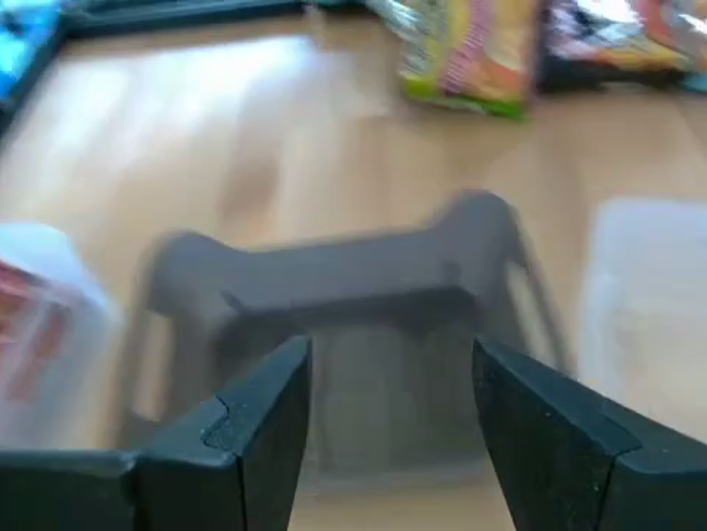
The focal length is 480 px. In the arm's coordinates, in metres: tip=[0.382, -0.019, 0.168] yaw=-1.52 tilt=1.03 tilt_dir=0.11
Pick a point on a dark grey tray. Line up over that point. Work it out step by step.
Dark grey tray: at (329, 295)
Where the gripper would land: (402, 520)
Error right in the image ~ -0.038 m
Error up in the image ~ 0.133 m
Image right, in the arm's axes = (cos(yaw), sin(yaw)) = (cos(-1.52), sin(-1.52)) = (0.051, -0.999)
Image up, in the arm's axes = (-sin(yaw), cos(yaw)) = (0.999, 0.051)
Move = error right * image right + error up * image up = -0.038 * (0.051, -0.999) + 0.133 * (0.999, 0.051) = (0.131, 0.045) m
Goal = tip + move = (0.382, -0.019) + (0.131, 0.045) = (0.513, 0.026) m
Length of the move = sqrt(0.131**2 + 0.045**2) = 0.139 m
Lined up before the move (within 0.02 m)? 0.139 >= 0.02, so no
